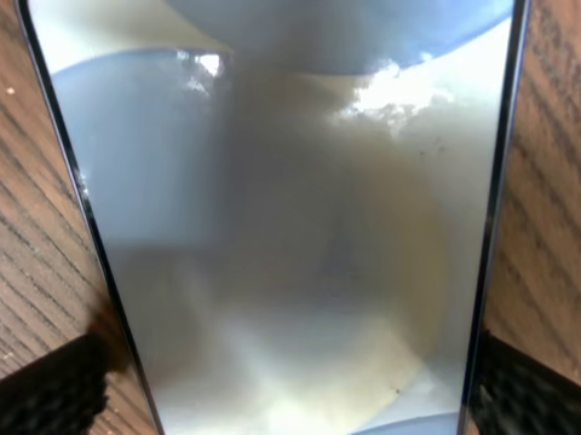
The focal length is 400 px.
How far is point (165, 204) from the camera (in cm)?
7.9
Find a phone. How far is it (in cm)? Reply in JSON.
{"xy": [282, 127], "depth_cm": 7.3}
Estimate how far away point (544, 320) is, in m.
0.092
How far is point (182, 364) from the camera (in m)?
0.095
